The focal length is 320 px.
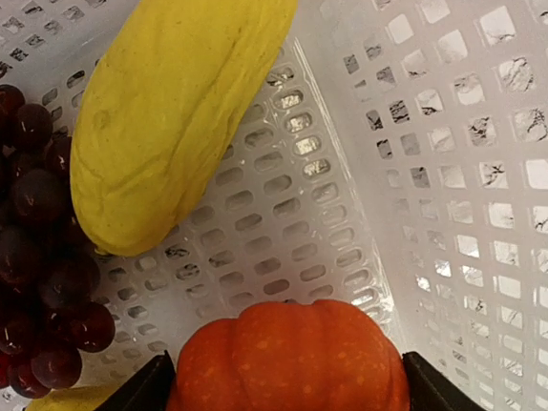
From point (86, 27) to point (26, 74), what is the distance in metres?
0.04

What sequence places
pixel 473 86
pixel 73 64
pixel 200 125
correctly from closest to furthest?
pixel 473 86 < pixel 200 125 < pixel 73 64

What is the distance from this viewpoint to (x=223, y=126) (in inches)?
3.55

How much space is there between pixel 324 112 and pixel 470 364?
0.11 meters

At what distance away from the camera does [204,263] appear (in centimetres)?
12.8

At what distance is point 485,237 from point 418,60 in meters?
0.05

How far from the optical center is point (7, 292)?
0.268 feet

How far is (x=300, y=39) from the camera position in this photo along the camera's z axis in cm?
11.3

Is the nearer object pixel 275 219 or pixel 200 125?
pixel 200 125

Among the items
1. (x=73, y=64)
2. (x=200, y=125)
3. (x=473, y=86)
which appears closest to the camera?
(x=473, y=86)

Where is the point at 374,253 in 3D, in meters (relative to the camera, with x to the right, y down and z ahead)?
(0.041, 0.020, 0.127)

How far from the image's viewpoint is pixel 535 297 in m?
0.06

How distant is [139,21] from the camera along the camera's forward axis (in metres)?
0.07

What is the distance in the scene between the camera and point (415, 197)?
0.10 metres

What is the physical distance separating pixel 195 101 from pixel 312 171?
0.06 metres

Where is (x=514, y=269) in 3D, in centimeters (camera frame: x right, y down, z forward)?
(6.0, 1.6, 6.4)

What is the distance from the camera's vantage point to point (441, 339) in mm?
110

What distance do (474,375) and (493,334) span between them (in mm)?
29

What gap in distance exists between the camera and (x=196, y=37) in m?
0.07

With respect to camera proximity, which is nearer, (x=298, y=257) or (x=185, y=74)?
(x=185, y=74)

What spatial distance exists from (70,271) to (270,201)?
0.257 ft

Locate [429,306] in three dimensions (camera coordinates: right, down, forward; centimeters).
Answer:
(6.0, 4.0, 11.2)
